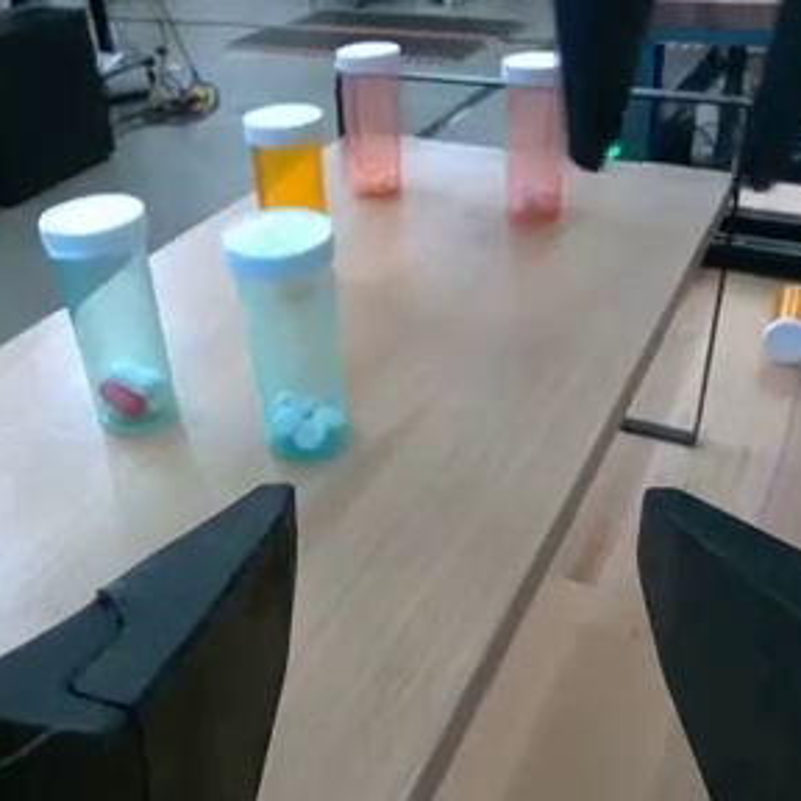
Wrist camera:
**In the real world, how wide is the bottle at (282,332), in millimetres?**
Probably around 23mm.

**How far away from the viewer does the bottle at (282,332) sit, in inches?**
8.7in.

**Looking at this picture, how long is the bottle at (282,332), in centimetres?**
Looks like 6.5cm.

